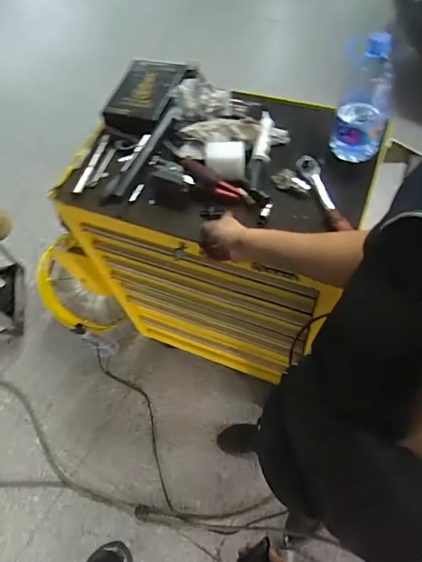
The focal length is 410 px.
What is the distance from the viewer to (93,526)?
140.5 cm

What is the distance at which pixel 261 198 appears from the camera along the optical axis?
826mm

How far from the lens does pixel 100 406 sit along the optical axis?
5.297 feet

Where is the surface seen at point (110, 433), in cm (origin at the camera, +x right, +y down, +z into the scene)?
(-38.5, 58.9, 156.7)

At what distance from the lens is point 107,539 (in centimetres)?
137.7

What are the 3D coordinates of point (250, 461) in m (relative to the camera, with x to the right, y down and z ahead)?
(0.145, 0.663, 1.493)

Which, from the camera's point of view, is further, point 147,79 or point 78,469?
point 78,469

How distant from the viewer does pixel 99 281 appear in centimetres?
130.1

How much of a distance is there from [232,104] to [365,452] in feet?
2.48

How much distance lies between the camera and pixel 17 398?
1.67m

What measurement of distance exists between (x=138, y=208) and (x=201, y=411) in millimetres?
991

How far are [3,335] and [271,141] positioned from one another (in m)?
1.39

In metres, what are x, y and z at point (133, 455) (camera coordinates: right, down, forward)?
(-0.291, 0.657, 1.528)

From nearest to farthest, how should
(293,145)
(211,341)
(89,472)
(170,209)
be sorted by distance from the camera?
(170,209)
(293,145)
(211,341)
(89,472)

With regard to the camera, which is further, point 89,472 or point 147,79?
point 89,472

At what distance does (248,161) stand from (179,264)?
0.28m

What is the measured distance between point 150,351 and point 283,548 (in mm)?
827

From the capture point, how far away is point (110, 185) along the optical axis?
899 millimetres

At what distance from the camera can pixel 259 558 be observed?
21.28 inches

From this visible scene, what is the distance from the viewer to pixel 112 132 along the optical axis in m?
0.94

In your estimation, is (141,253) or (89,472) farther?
(89,472)

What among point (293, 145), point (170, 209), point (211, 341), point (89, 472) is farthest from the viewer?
point (89, 472)

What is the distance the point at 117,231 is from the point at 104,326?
0.75 metres
